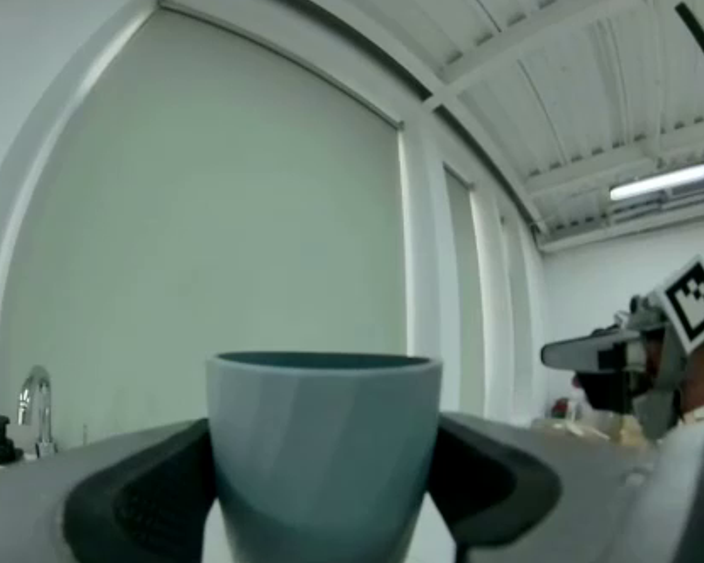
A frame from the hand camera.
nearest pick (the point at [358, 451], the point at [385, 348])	the point at [358, 451]
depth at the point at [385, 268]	1270 mm
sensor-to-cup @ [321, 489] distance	60 mm
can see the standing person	no
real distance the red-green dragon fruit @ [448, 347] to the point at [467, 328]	not in frame
